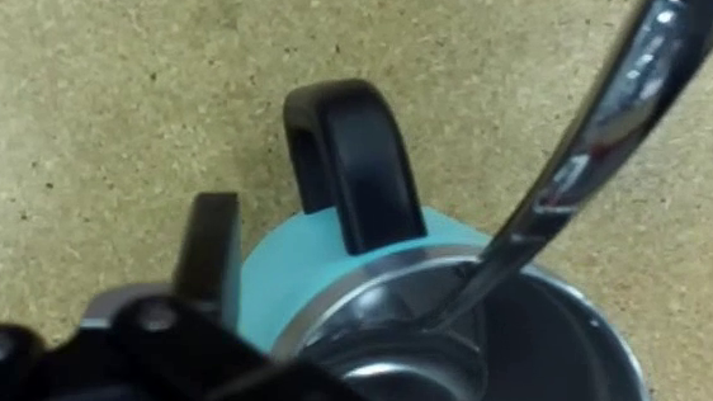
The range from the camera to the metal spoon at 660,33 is 13 centimetres.
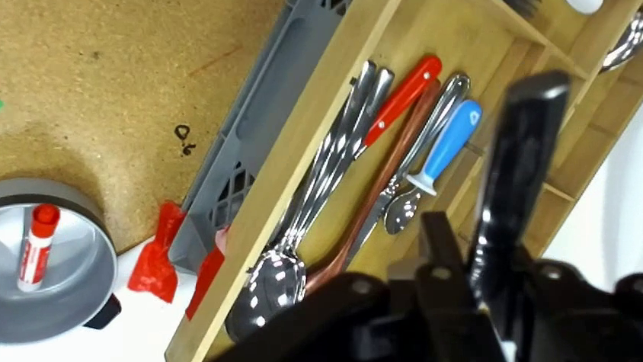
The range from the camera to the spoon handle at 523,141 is 10 centimetres.
